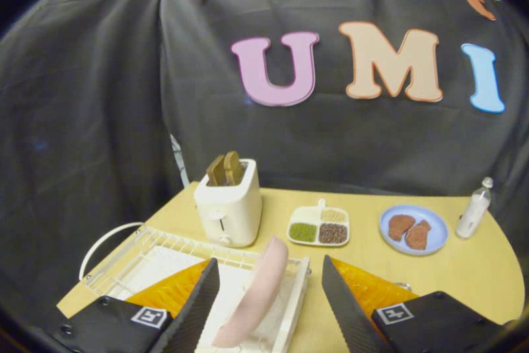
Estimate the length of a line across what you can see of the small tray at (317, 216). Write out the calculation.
Physical size: about 16.2 cm
Edges: (289, 222), (349, 222)
Apparent size = 349 - 289 = 60 px
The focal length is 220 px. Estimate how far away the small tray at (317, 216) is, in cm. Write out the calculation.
Distance from the camera = focal length * physical size / apparent size = 220 * 16.2 / 60 = 59.4 cm
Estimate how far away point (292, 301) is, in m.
0.27
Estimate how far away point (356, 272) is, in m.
0.12
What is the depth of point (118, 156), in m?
0.69
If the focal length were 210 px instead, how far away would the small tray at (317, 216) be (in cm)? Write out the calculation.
Distance from the camera = focal length * physical size / apparent size = 210 * 16.2 / 60 = 56.7 cm
